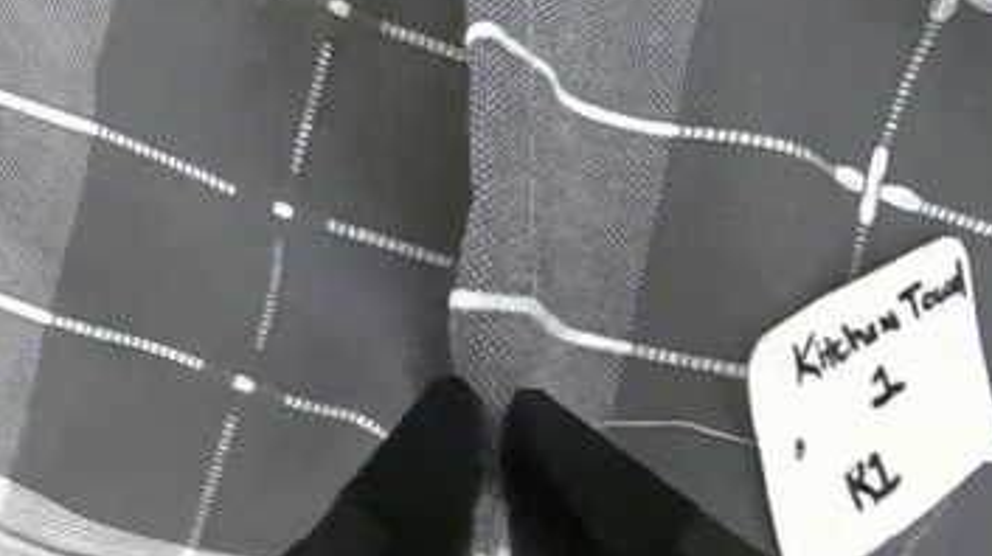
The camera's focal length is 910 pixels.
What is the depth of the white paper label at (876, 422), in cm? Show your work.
Physical size ≈ 4.3 cm
Opposite edges: (848, 284), (899, 532)
Apparent size = √((899 - 848)² + (532 - 284)²) = 253 px
Depth = focal length · physical size / apparent size = 910 · 4.3 / 253 = 15.5 cm
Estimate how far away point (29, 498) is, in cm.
15.6
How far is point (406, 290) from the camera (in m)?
0.149
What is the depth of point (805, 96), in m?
0.141
